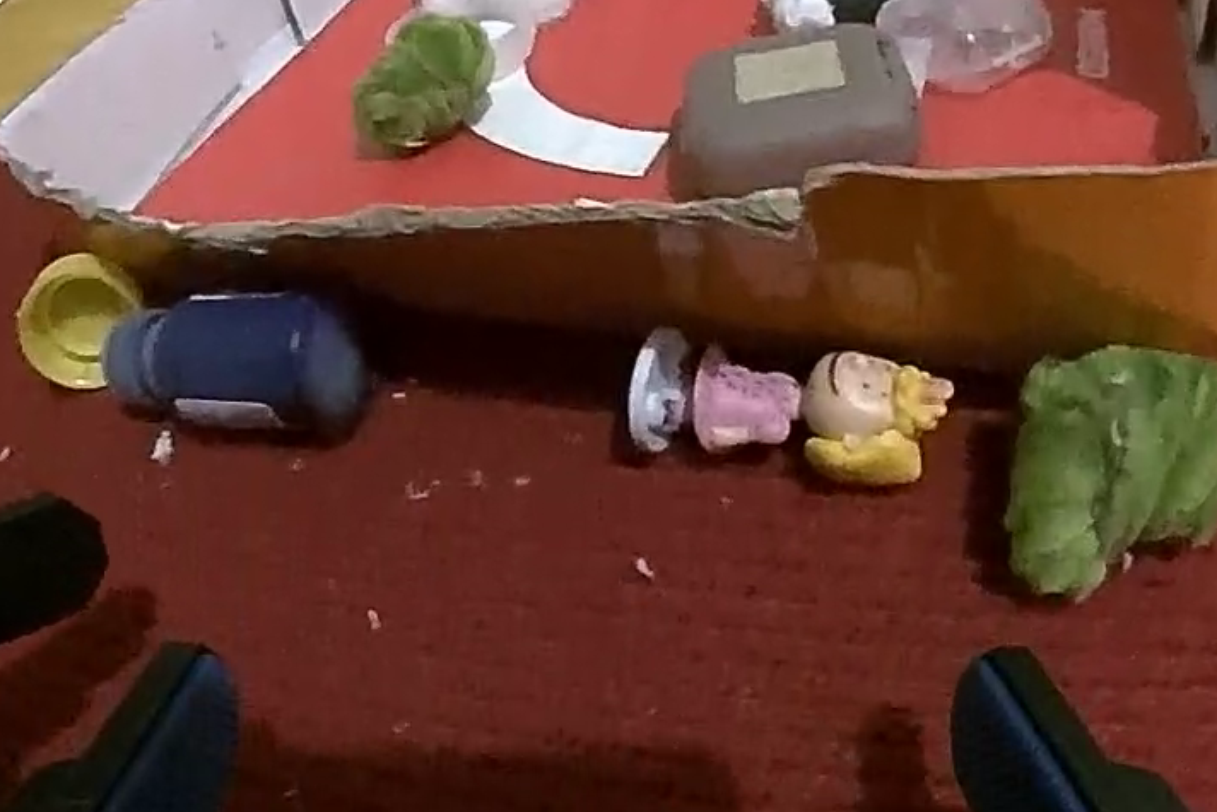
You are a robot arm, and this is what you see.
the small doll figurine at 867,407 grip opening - 1.9 cm
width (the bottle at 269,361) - 2.6 cm
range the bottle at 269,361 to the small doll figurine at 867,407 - 10.5 cm
